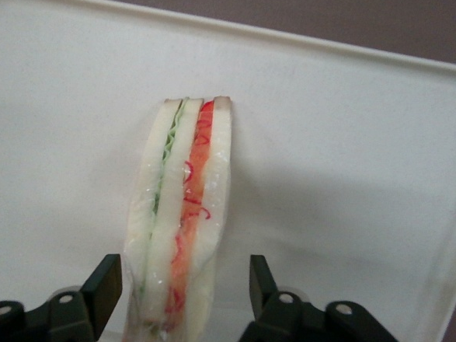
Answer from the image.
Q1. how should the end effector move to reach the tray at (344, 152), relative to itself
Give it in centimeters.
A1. 10.6 centimetres right, 5.5 centimetres up, 5.5 centimetres forward

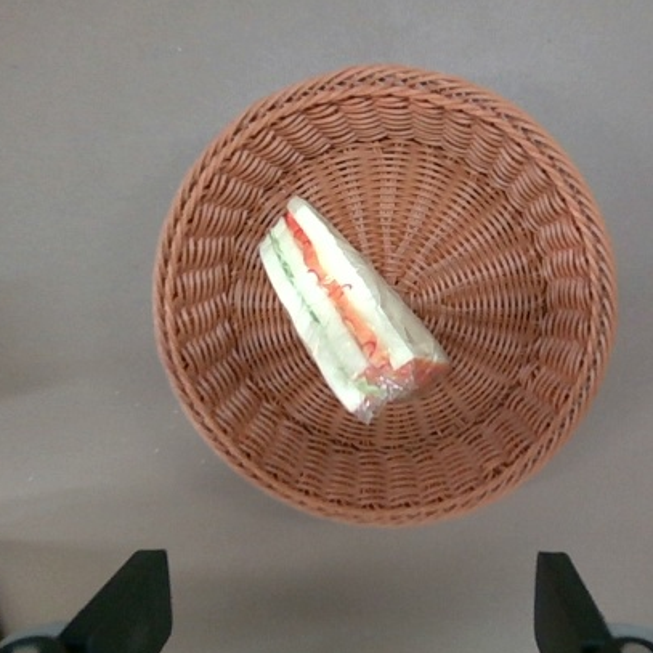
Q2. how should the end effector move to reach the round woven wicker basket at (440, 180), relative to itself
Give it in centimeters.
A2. 3.8 centimetres right, 12.9 centimetres up, 27.3 centimetres forward

